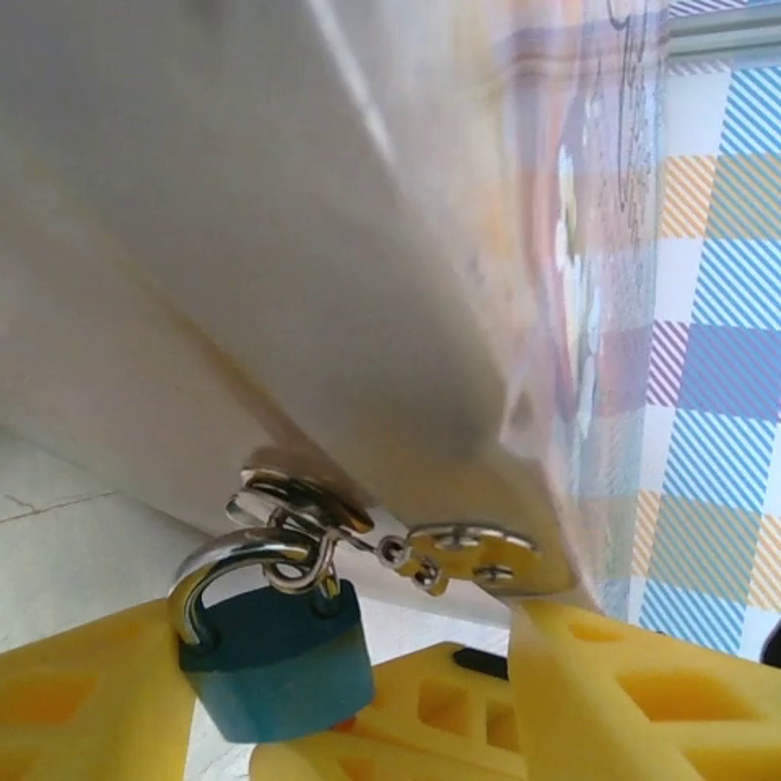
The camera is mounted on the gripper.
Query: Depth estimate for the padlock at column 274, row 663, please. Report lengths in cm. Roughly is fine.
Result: 8
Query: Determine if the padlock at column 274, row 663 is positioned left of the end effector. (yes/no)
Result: Yes
